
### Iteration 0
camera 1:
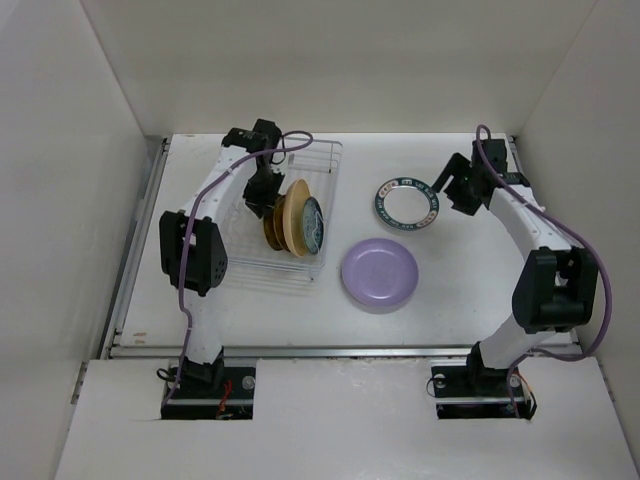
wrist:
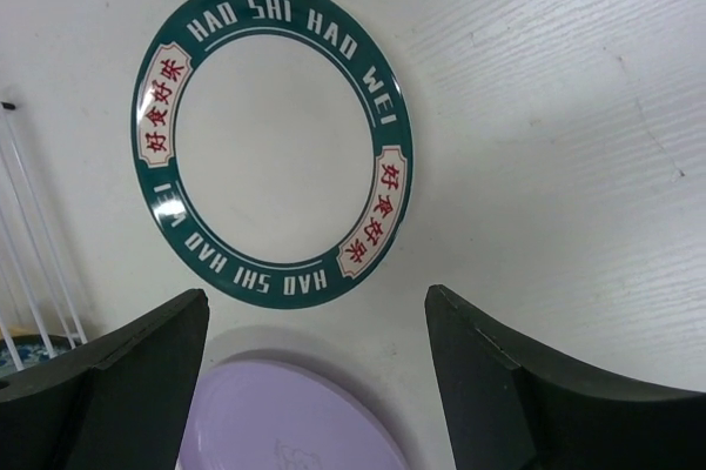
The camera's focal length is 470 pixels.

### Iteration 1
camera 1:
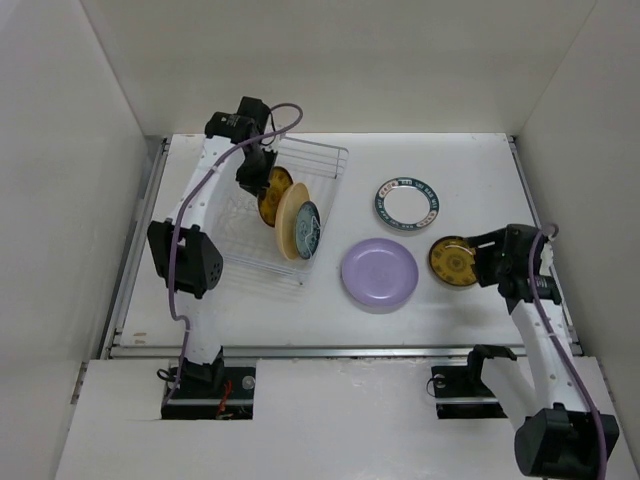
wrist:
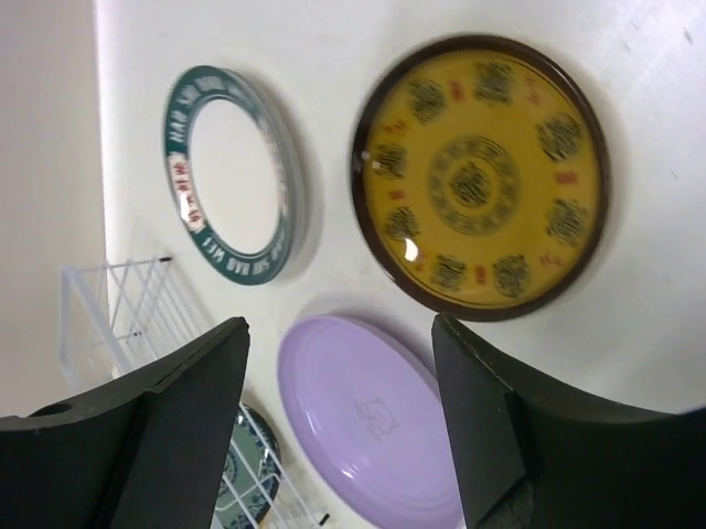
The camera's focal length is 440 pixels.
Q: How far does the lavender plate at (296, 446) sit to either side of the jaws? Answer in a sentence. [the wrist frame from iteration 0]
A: Measured left/right from the fingertips, the lavender plate at (296, 446) sits 2.1 cm to the left.
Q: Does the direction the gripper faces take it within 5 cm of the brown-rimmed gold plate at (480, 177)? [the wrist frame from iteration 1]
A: no
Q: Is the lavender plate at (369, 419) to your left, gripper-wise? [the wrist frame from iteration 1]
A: no
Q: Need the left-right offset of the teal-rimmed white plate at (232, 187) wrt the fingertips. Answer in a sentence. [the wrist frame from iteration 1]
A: Measured sideways from the fingers, the position of the teal-rimmed white plate at (232, 187) is 10.0 cm to the left.
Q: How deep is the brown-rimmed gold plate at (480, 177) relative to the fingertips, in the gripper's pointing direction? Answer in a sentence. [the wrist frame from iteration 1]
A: Along the tool axis, the brown-rimmed gold plate at (480, 177) sits beyond the tool tip by 10.2 cm.
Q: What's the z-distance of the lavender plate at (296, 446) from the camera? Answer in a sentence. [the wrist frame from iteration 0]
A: The distance from the camera to the lavender plate at (296, 446) is 34.1 cm.
